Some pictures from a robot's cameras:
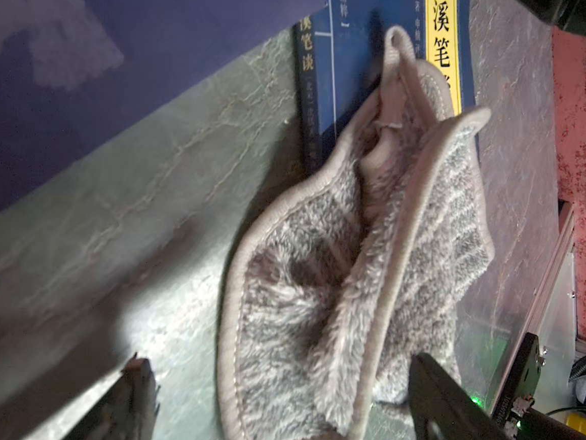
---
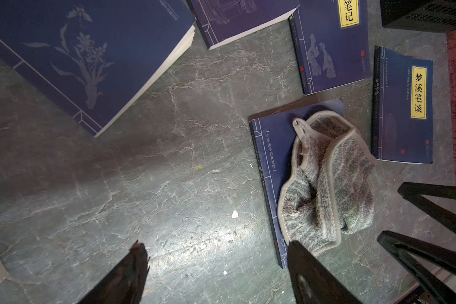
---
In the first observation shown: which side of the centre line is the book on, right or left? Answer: left
